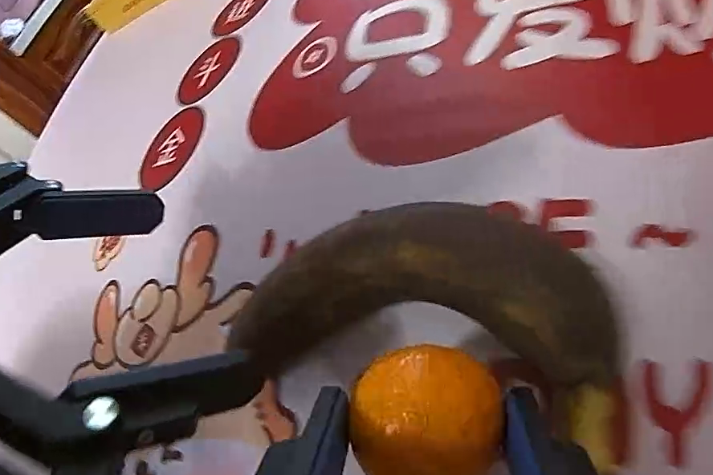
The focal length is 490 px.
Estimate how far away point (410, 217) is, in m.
0.149
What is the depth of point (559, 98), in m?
0.183
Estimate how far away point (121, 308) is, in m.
0.229
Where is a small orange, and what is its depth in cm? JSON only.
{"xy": [425, 406], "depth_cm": 10.4}
